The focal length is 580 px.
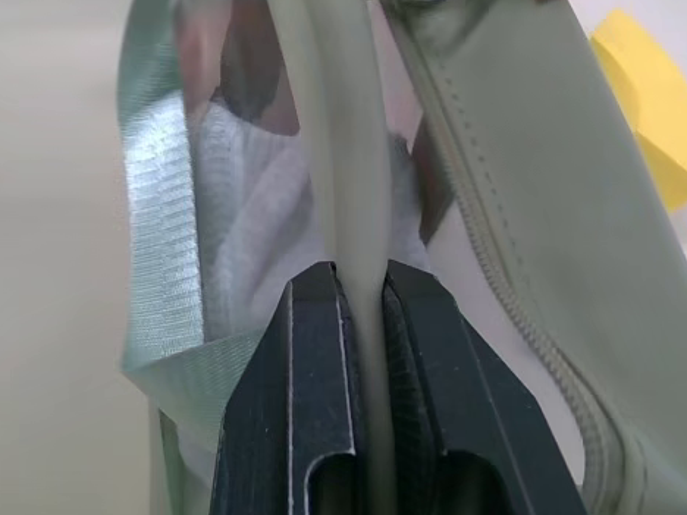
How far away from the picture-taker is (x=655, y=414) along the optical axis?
95 mm

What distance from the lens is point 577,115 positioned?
0.358 ft

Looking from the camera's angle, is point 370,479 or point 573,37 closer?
point 370,479

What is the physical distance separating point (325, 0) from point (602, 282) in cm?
6.6

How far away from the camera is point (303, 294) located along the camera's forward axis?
0.245ft

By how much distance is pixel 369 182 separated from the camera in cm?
8.4

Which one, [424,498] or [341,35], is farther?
[341,35]

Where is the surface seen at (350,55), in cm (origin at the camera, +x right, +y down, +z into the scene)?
(0.1, -3.0, 8.7)

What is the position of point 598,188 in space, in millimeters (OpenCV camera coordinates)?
(45, -12, 107)

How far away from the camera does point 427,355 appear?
6.7 cm

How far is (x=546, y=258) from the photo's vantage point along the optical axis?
10.2cm

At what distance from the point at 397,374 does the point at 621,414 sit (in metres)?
0.04

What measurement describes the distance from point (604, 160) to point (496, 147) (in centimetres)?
2.0

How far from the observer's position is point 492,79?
0.11m

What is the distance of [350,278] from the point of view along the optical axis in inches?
3.19

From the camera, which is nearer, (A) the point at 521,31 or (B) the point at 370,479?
(B) the point at 370,479

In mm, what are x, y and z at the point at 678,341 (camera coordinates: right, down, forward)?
(56, 14, 101)

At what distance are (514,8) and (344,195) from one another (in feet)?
0.18

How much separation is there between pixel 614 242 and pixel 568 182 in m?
0.01

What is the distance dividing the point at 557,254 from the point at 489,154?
2.1cm

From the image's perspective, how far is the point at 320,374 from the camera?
0.210 feet
